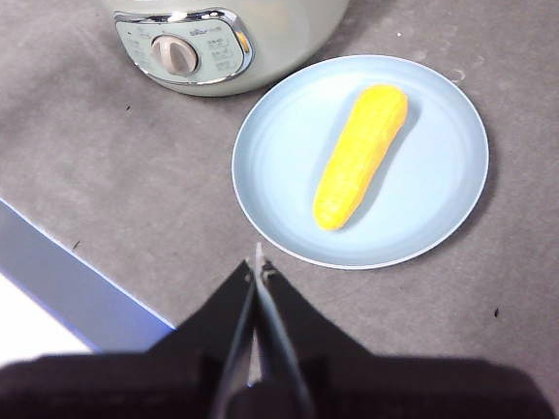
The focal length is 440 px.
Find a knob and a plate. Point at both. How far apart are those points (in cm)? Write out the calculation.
Knob: pixel (172, 51), depth ~ 36.9 cm
Plate: pixel (426, 186), depth ~ 34.0 cm
Difference across the image ~ 23.2 cm
Depth difference = 36.9 - 34.0 = 2.9 cm
Distance = sqrt(difference across the image**2 + depth difference**2) = sqrt(23.2**2 + 2.9**2) = 23.4 cm
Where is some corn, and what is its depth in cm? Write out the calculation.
Pixel: (377, 118)
Edges: (319, 225), (393, 86)
Apparent span = sqrt((393 - 319)**2 + (225 - 86)**2) = 157 px
True span ~ 12.8 cm
Distance = focal length * true span / apparent span = 440 * 12.8 / 157 = 35.9 cm
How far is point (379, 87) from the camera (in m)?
0.356
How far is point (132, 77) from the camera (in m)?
0.494
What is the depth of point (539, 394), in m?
0.054
